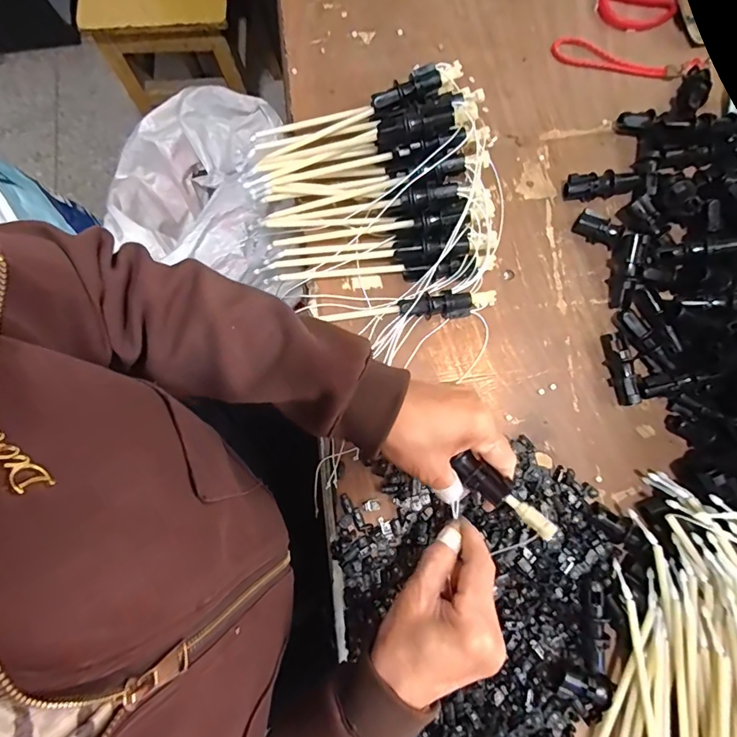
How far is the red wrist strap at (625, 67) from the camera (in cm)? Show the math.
Endpoints: (553, 42), (704, 68)
Physical span ≈ 15.7 cm
Span in pixels = √((704 − 553)² + (68 − 42)²) = 153 px
Focal length ≈ 450 px
Distance from the camera = focal length × physical span / span in pixels = 450 × 15.7 / 153 = 46.2 cm
